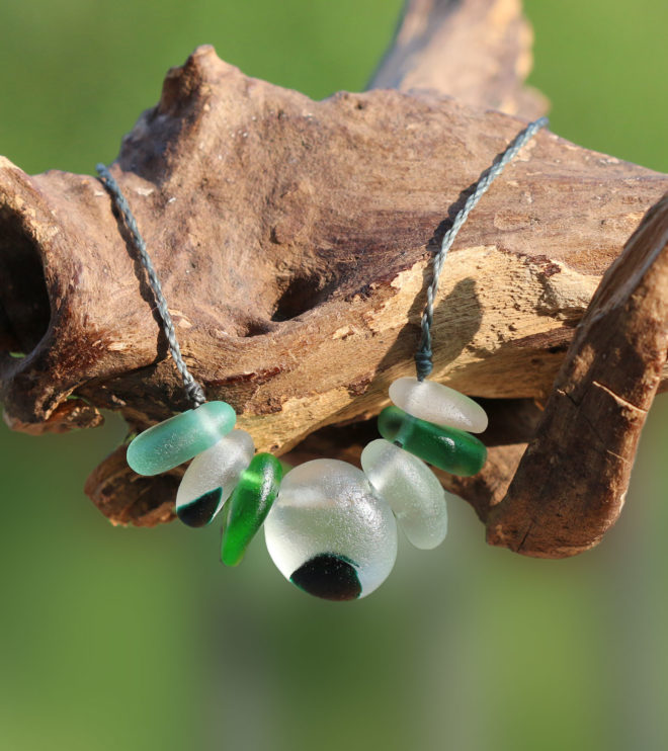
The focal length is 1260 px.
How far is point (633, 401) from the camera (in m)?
0.19
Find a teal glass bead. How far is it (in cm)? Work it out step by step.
Position in the image: (180, 438)
Edge pixels: (129, 464), (234, 411)
Size in pixels = √((234 − 129)² + (464 − 411)²) = 118 px
True size ≈ 1.9 cm
Depth = focal length × true size / size in pixels = 1260 × 1.9 / 118 = 20.3 cm
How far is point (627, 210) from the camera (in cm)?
21.1
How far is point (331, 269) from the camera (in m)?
0.21
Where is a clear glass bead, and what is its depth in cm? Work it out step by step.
Position in the image: (331, 530)
Edge pixels: (299, 466), (364, 596)
Size in pixels = √((364 − 299)² + (596 − 466)²) = 145 px
True size ≈ 2.3 cm
Depth = focal length × true size / size in pixels = 1260 × 2.3 / 145 = 20.0 cm
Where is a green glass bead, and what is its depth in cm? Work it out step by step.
Position in the image: (250, 505)
Edge pixels: (226, 565), (270, 454)
Size in pixels = √((270 − 226)² + (565 − 454)²) = 119 px
True size ≈ 1.9 cm
Depth = focal length × true size / size in pixels = 1260 × 1.9 / 119 = 20.1 cm
